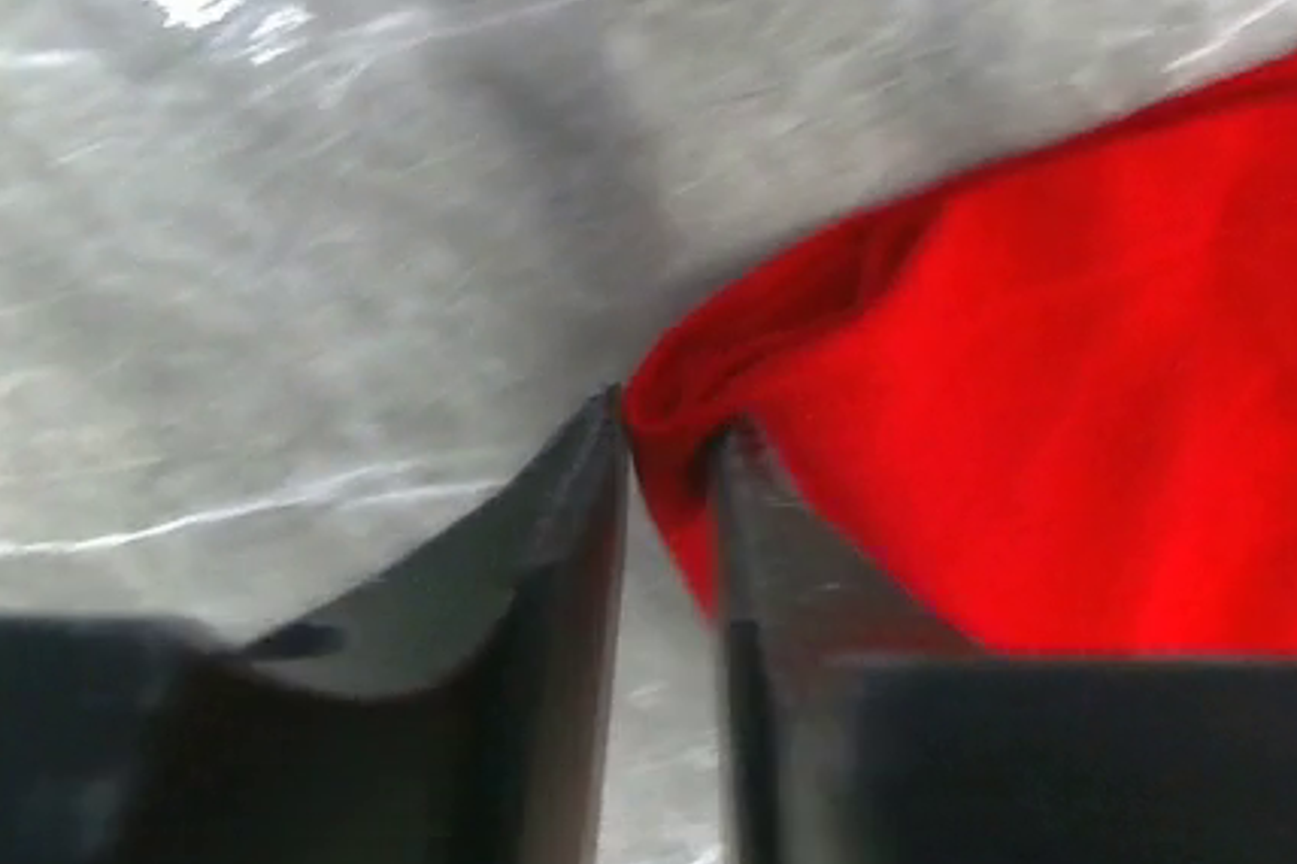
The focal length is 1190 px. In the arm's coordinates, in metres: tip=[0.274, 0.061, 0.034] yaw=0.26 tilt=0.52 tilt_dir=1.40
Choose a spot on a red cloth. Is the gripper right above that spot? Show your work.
Red cloth: pixel (1295, 362)
Spot straight below the gripper: (632, 338)
Gap right in the picture: about 0.109 m
Gap up in the picture: about -0.011 m
Picture right, in the arm's axes = (cos(yaw), sin(yaw)) = (cos(0.26), sin(0.26)) = (0.966, 0.257)
Picture up, in the arm's axes = (-sin(yaw), cos(yaw)) = (-0.257, 0.966)
Move = gap right * picture right + gap up * picture up = 0.109 * (0.966, 0.257) + (-0.011) * (-0.257, 0.966) = (0.108, 0.017) m
Target = tip + move = (0.274, 0.061) + (0.108, 0.017) = (0.382, 0.078) m
Length of the move = sqrt(0.108^2 + 0.017^2) = 0.109 m
Lined up (within 0.02 m)? 0.109 >= 0.02, so no
